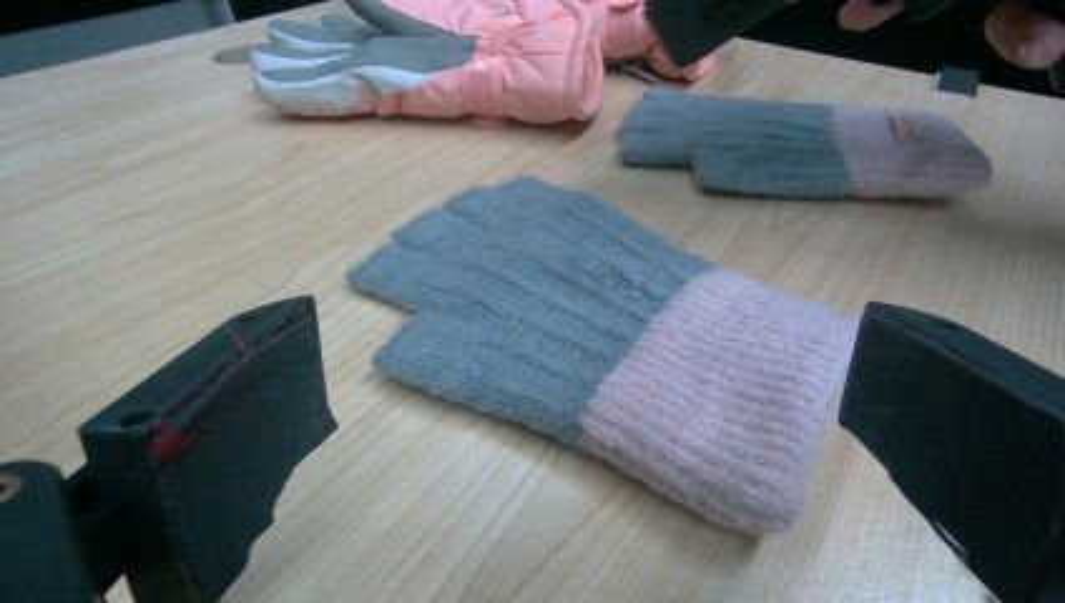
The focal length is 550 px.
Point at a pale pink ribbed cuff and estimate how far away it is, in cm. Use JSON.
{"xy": [707, 413], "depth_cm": 13.4}
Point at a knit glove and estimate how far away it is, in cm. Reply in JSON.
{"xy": [764, 146], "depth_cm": 25.7}
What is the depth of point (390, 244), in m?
0.205
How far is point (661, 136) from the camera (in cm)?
27.1
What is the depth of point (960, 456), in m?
0.069
